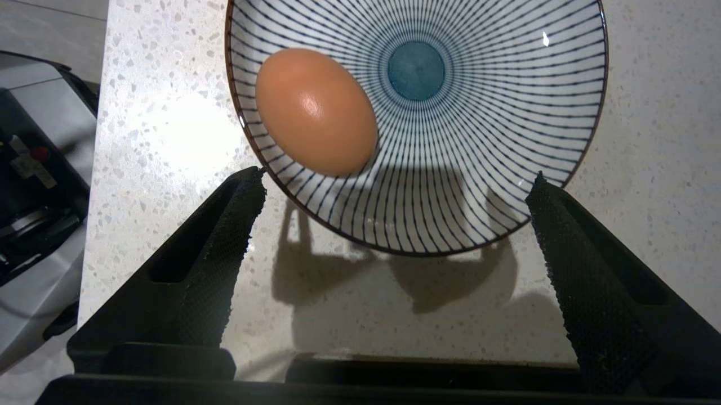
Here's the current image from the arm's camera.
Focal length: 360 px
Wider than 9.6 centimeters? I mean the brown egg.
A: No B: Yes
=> A
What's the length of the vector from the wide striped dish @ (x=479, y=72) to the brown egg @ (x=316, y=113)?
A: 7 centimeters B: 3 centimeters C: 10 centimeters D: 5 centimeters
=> C
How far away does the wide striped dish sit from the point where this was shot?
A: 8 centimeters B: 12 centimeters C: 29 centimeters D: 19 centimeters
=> D
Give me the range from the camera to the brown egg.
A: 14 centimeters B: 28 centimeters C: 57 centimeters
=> A
